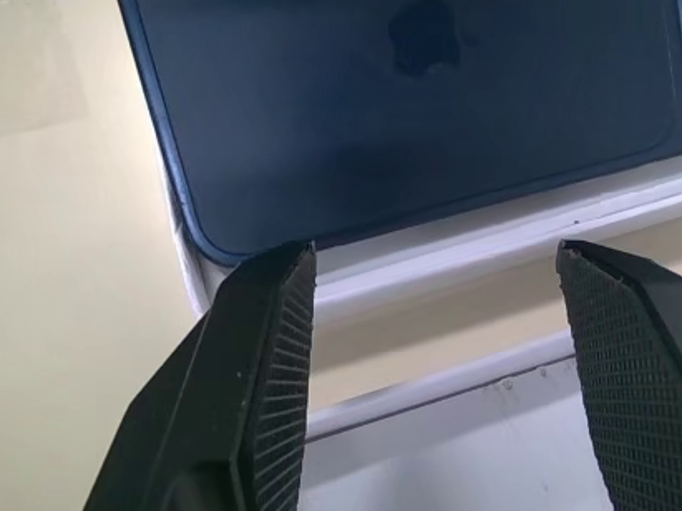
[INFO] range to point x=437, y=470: 14.3 cm
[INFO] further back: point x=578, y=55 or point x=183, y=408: Point x=578, y=55
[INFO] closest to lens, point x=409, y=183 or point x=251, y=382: Point x=251, y=382
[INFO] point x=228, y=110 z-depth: 12.9 cm
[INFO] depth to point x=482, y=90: 13.6 cm
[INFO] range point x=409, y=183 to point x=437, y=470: 6.2 cm
